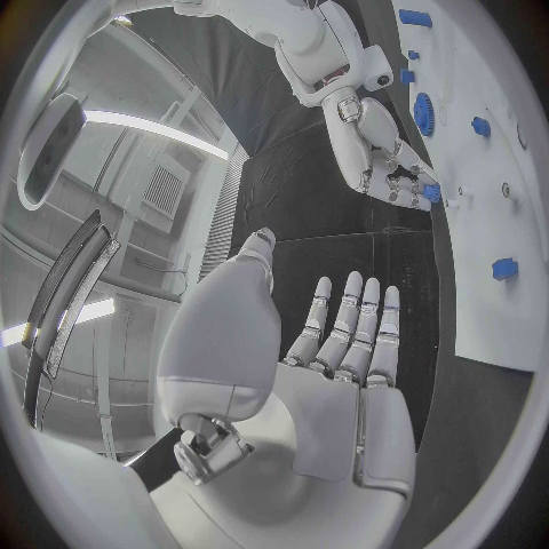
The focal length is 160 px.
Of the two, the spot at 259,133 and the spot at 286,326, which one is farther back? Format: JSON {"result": "spot at 259,133"}
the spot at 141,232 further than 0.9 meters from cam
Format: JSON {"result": true}
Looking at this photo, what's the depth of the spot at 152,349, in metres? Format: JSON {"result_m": 1.77}
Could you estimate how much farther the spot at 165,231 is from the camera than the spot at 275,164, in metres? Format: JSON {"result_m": 0.71}
